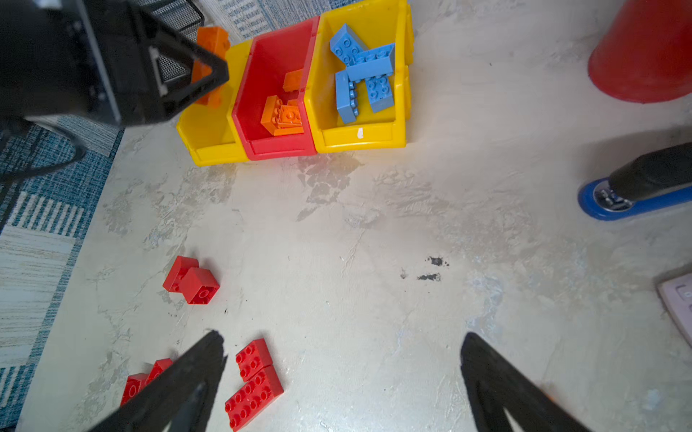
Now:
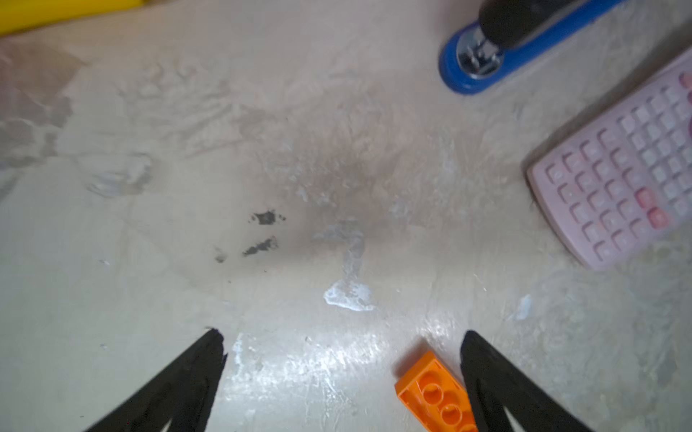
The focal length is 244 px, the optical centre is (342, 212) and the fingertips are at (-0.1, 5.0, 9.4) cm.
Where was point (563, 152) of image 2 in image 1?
out of view
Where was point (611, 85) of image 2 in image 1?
out of view
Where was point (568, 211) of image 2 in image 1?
out of view
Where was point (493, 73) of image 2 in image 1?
[626, 210]
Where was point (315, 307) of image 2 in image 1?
[457, 327]
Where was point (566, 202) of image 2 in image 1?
out of view
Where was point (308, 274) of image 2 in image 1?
[457, 304]
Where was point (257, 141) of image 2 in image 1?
[440, 217]
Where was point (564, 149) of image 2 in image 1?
out of view
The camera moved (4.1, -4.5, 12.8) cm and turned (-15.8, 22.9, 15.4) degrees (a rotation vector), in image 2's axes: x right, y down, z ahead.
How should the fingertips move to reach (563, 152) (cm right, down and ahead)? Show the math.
Match in image 1: out of view, so can't triangulate
Depth by eye ≈ 14.5 cm
Right of the camera ≈ 13.2 cm
Down from the camera ≈ -3.4 cm
Offset = (right, down, depth) - fingertips = (13.2, -3.4, 14.5) - (-0.1, 5.0, 9.4) = (13.3, -8.4, 5.1) cm
Between the fingers? no
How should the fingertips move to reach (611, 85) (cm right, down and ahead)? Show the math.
Match in image 1: out of view, so can't triangulate
Depth by eye ≈ 15.5 cm
Right of the camera ≈ 17.2 cm
Down from the camera ≈ -7.6 cm
Offset = (right, down, depth) - fingertips = (17.2, -7.6, 15.5) - (-0.1, 5.0, 9.4) = (17.3, -12.6, 6.1) cm
Between the fingers? no
